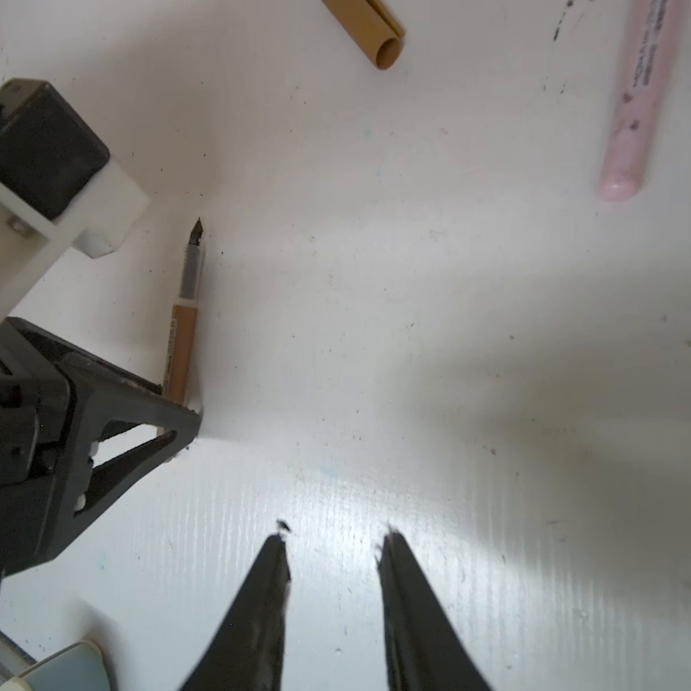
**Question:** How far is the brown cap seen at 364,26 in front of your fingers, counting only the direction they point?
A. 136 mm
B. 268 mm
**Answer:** A.

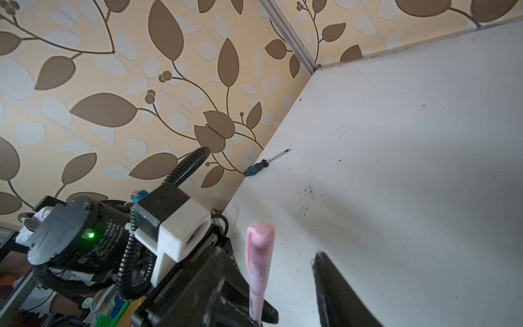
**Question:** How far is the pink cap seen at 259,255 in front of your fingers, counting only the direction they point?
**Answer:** 8 mm

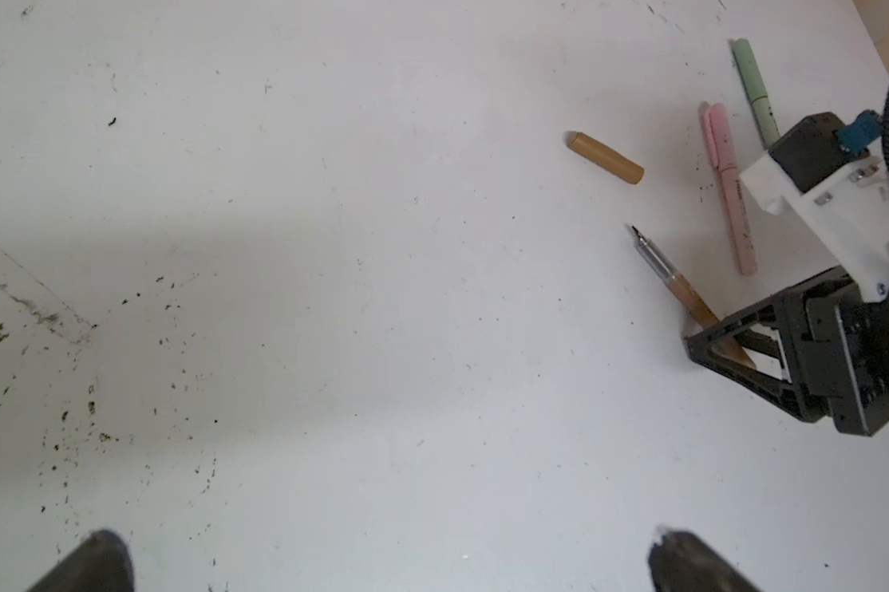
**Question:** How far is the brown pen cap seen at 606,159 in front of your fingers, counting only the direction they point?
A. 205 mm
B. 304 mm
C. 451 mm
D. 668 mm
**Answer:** B.

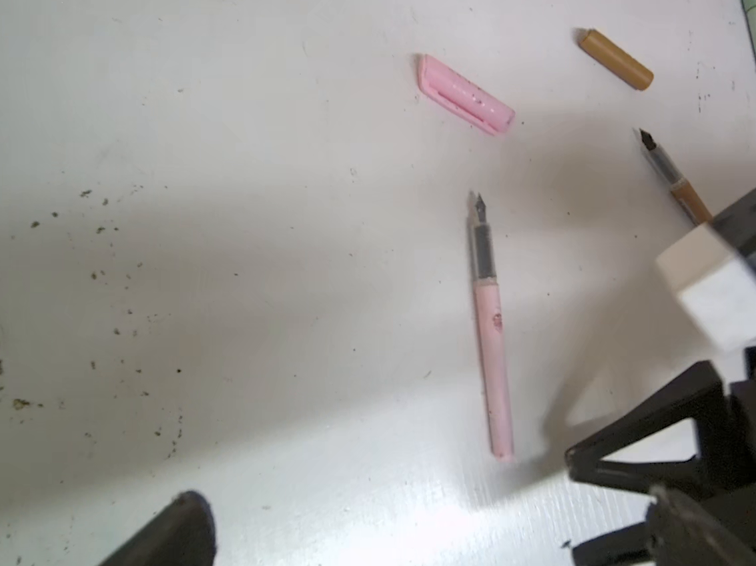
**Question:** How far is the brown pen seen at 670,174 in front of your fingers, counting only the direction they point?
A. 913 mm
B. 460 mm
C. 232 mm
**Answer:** C.

